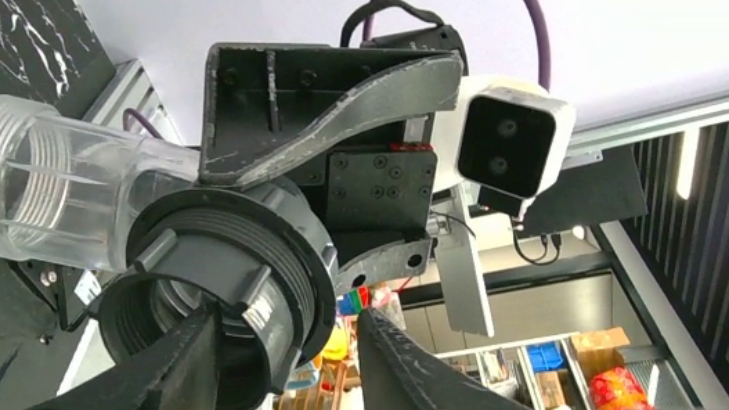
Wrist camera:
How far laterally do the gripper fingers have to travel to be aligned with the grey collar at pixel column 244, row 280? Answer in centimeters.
Best guess: 1 cm to the left.
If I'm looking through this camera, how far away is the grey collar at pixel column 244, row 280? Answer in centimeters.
It's about 14 cm away.
